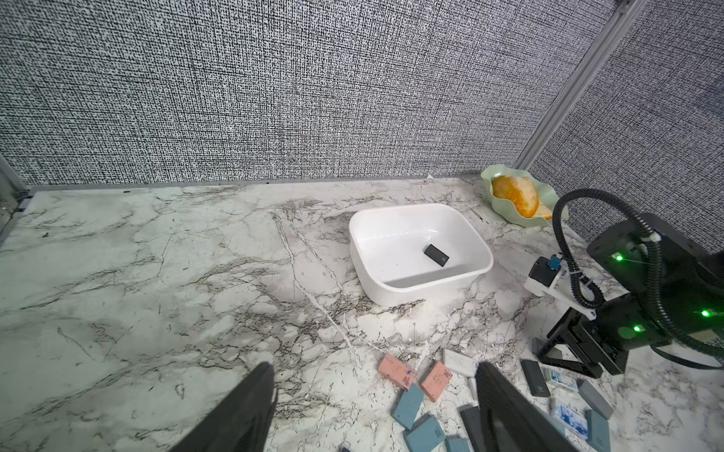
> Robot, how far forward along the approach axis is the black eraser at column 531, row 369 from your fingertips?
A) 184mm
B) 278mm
A) 184mm
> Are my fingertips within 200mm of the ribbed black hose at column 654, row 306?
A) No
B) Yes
A) No
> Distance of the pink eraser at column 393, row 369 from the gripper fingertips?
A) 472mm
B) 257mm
B) 257mm
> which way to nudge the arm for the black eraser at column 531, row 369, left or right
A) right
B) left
A) right
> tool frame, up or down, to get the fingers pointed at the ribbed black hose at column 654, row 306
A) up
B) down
B) down
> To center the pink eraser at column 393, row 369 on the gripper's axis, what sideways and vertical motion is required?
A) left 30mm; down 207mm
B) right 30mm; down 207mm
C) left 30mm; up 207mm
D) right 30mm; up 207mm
B) right 30mm; down 207mm
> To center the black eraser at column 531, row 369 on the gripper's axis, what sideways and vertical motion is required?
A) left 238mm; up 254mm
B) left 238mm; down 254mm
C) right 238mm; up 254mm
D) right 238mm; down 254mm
D) right 238mm; down 254mm
